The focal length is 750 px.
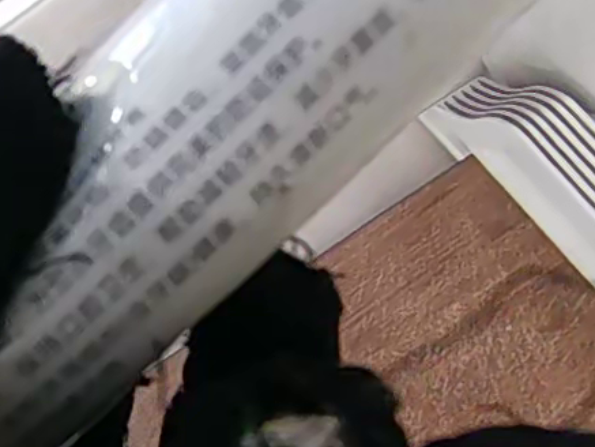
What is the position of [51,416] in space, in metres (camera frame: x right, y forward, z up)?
(-0.032, 0.094, -0.025)

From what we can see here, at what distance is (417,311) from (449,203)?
0.212 feet

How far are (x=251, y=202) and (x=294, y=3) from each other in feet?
0.08

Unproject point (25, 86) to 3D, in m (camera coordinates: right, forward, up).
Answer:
(-0.032, 0.084, 0.016)

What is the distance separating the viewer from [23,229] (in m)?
0.08

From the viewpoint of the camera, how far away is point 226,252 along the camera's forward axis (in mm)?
94

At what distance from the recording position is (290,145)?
92 mm

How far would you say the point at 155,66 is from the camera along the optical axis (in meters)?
0.09

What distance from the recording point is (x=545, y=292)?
1.282 ft

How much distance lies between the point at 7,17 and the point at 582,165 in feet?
1.32

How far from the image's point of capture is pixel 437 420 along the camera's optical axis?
1.250 feet

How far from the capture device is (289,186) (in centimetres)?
9.4

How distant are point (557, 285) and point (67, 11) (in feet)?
1.24

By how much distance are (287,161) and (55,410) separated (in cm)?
4.4

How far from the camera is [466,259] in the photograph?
41.3cm

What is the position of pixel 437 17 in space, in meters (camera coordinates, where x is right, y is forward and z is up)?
(0.016, 0.093, 0.025)

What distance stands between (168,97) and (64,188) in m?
0.02

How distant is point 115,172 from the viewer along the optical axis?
0.09m
